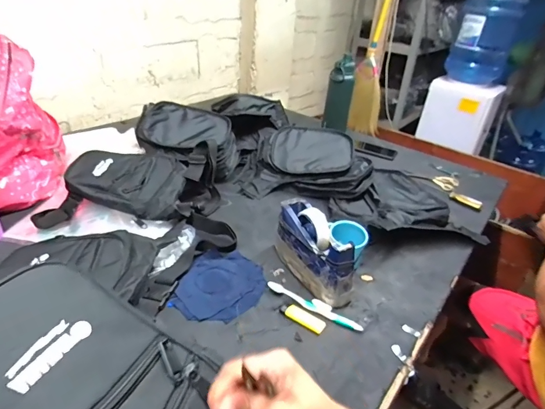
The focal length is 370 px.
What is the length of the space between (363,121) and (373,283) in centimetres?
138.4

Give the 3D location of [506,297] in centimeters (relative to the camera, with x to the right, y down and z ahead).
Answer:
(58.7, 23.4, 91.8)

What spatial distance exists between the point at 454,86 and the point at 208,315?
1.632 metres

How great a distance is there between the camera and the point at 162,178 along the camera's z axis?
2.686 ft

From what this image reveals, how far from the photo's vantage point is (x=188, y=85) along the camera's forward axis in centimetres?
154.5

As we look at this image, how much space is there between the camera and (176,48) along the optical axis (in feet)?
4.717

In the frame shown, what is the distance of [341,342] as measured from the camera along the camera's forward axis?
596 millimetres

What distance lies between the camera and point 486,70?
1735 mm

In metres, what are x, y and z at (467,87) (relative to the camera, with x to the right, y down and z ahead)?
(0.901, -0.541, 1.692)

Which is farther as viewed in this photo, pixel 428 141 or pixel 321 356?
pixel 428 141

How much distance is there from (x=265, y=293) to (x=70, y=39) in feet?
3.407

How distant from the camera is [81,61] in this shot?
1199mm

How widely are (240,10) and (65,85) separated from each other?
2.674 feet

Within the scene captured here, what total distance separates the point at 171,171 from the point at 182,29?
843mm

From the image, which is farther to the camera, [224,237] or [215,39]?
[215,39]

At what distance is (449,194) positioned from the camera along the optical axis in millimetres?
1044

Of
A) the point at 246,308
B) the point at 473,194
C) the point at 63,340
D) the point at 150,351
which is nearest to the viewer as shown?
the point at 63,340

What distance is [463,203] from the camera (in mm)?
1013

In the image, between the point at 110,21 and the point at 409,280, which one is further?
the point at 110,21

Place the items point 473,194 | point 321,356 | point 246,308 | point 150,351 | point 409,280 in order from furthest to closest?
point 473,194 > point 409,280 > point 246,308 > point 321,356 > point 150,351

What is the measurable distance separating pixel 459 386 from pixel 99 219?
1.477m

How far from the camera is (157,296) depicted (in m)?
0.640

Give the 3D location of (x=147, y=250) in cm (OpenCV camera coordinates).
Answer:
(-23.0, 8.4, 67.7)
